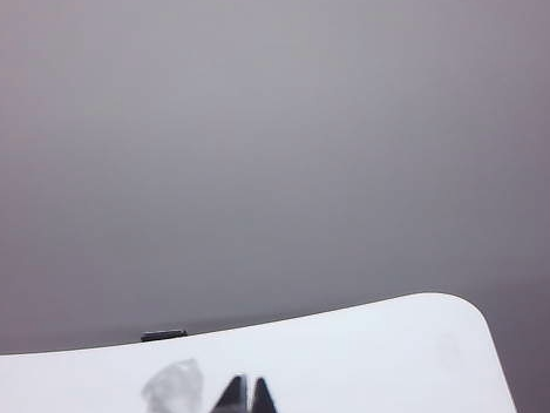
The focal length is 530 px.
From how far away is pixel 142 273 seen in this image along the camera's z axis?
0.91m

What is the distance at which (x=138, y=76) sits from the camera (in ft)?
2.41

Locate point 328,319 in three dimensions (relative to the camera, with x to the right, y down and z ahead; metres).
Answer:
(0.051, 0.106, 0.504)

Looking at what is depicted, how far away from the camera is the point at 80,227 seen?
87.7 centimetres

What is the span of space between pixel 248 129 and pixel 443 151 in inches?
10.98

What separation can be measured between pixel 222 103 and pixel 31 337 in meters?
0.60

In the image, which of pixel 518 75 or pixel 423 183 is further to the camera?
pixel 423 183

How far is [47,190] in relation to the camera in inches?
33.33

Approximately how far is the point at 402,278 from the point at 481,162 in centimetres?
23.0

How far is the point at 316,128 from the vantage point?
0.74m

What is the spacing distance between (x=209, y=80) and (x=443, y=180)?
0.36m

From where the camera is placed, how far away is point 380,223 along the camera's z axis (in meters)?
0.81

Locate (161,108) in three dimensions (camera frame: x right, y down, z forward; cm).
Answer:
(-16.0, -13.8, 75.5)

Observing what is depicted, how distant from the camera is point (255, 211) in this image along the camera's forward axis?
0.83 m

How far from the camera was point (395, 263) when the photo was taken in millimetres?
846

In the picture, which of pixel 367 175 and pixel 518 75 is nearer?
pixel 518 75

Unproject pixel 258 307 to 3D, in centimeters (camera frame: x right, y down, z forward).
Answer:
(-2.8, 17.3, 92.6)

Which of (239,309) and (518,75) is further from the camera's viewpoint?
(239,309)

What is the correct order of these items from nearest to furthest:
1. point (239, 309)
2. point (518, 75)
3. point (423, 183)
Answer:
point (518, 75)
point (423, 183)
point (239, 309)

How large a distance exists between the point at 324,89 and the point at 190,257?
360 mm

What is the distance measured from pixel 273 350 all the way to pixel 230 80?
1.266 ft

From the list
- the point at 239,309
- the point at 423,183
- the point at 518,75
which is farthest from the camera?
the point at 239,309

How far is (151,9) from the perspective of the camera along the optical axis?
685mm
